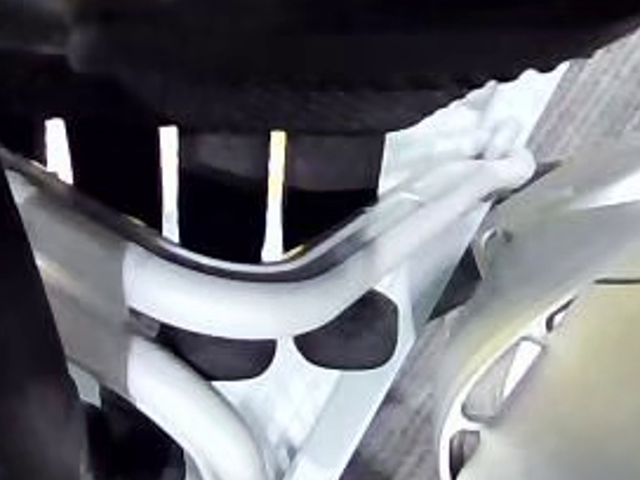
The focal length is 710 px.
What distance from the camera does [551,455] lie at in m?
0.176

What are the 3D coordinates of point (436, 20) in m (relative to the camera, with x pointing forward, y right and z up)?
(0.056, 0.009, 0.017)

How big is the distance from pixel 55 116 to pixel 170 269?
0.029 m

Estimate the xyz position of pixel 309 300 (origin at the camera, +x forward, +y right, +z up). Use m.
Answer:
(0.094, -0.002, -0.008)

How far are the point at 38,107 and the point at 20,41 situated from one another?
10 millimetres

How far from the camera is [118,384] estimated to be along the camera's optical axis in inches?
3.62

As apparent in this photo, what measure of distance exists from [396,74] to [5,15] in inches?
1.22

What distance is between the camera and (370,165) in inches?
3.86

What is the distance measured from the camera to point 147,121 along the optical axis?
0.066 metres

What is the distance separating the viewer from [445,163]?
12.0cm

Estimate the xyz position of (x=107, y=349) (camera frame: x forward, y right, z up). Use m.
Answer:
(0.090, -0.028, -0.014)

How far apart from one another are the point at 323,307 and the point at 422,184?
0.029 m

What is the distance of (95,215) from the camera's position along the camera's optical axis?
0.286 feet

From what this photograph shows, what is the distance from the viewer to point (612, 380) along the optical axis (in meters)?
0.177

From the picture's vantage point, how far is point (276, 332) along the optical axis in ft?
0.297

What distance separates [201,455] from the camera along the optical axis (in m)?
0.102
